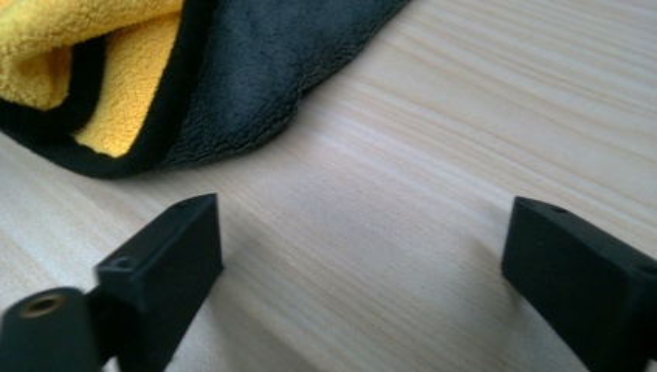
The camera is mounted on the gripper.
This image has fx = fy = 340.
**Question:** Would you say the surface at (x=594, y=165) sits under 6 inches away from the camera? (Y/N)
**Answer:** Y

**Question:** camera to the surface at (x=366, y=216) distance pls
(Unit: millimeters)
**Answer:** 108 millimeters

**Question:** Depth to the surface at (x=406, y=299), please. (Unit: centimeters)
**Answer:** 9.6 centimeters

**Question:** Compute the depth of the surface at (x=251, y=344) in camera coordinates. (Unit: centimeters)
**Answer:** 9.1 centimeters

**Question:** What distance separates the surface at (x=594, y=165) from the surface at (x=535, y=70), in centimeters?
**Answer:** 4.7 centimeters

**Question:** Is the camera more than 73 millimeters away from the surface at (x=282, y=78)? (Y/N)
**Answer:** Y

